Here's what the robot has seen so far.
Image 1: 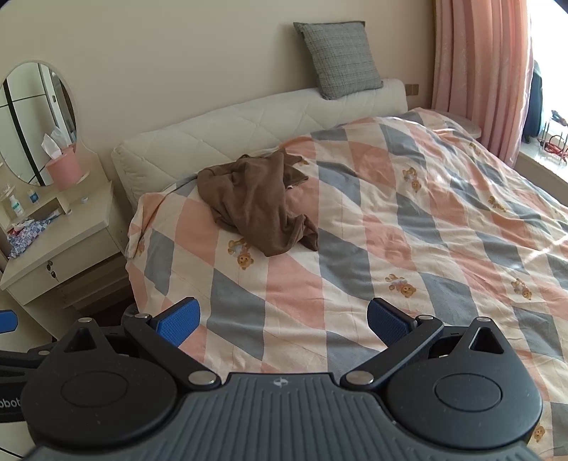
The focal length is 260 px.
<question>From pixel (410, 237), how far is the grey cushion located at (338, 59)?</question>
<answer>That's roughly 88.0 cm.</answer>
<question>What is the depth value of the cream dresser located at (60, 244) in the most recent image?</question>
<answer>About 66.9 cm from the camera.</answer>
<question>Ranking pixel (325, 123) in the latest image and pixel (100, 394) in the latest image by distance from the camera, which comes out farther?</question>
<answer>Pixel (325, 123) in the latest image sits farther back.</answer>
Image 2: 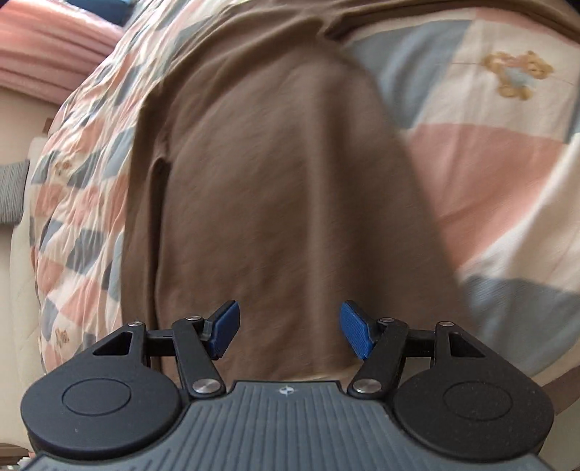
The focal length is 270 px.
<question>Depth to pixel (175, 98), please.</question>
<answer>It's roughly 38.1 cm from the lens.</answer>
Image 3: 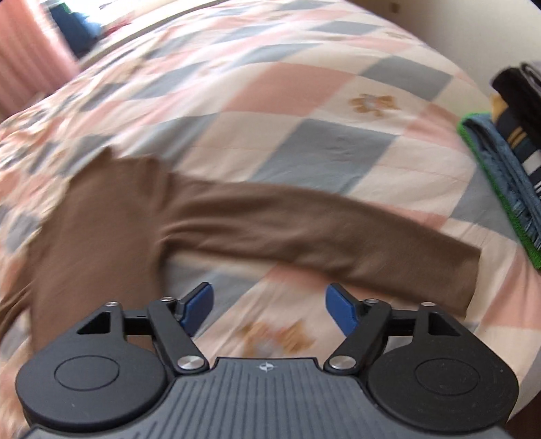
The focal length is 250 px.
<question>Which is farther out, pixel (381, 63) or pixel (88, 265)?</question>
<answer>Farther: pixel (381, 63)</answer>
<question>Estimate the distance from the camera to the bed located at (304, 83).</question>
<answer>Close to 38.7 cm.</answer>
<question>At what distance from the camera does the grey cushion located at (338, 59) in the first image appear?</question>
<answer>Roughly 98.0 cm from the viewpoint.</answer>
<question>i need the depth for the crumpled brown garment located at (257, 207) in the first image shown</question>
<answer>Depth: 59.7 cm.</answer>
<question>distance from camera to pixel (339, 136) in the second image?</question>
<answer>Estimated at 19.8 cm.</answer>
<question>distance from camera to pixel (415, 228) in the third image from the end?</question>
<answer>Looks like 69.2 cm.</answer>
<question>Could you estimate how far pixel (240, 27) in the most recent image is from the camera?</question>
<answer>It's roughly 65.2 cm from the lens.</answer>
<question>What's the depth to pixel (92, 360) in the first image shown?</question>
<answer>Pixel (92, 360) in the first image shown sits about 5.5 cm away.</answer>
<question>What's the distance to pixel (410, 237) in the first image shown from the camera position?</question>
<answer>Estimated at 66.7 cm.</answer>
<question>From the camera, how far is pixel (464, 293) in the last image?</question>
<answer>Looks like 22.6 cm.</answer>
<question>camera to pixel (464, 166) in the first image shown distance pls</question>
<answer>Roughly 81.7 cm.</answer>
